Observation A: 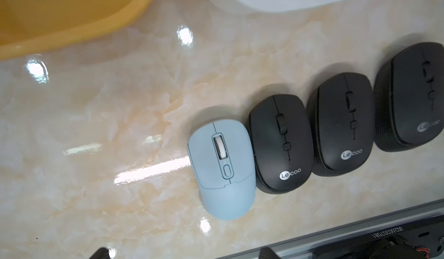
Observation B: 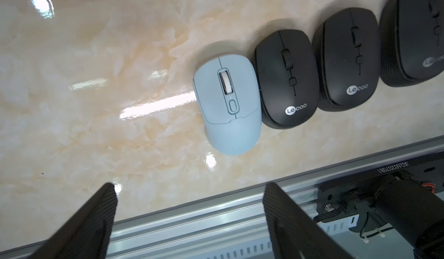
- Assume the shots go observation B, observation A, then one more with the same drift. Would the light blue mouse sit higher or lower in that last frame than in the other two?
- lower
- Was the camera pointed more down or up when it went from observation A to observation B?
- down
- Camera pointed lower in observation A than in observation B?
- no
